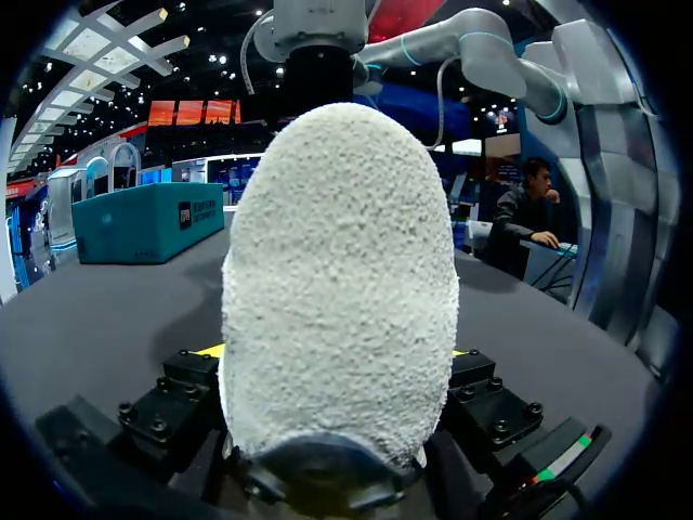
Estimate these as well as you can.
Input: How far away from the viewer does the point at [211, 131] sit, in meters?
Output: 4.143 meters
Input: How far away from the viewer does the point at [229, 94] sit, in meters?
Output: 3.910 meters
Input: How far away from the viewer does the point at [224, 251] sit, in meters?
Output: 0.403 meters
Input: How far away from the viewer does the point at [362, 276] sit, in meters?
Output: 0.050 meters
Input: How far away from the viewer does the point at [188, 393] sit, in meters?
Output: 0.050 meters
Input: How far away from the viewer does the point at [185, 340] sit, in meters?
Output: 0.148 meters
